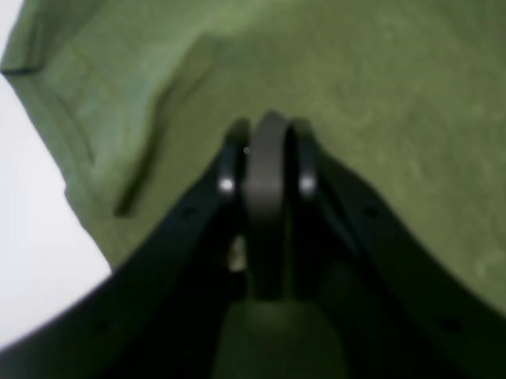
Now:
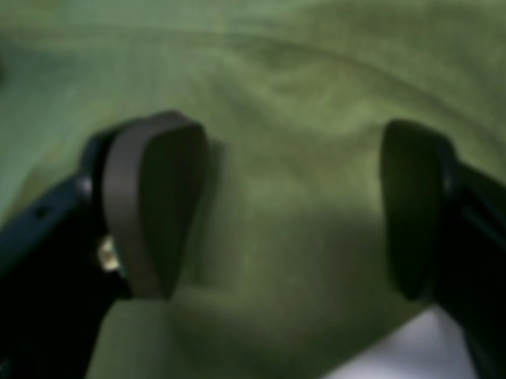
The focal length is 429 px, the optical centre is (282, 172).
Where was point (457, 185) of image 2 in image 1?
on the gripper
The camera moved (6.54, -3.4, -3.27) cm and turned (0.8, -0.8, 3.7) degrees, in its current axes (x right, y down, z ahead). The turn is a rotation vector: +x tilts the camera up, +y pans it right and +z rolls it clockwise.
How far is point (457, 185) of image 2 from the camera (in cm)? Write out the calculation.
In image 1: it moves with the camera, so can't triangulate
Estimated depth ≈ 8.1 cm
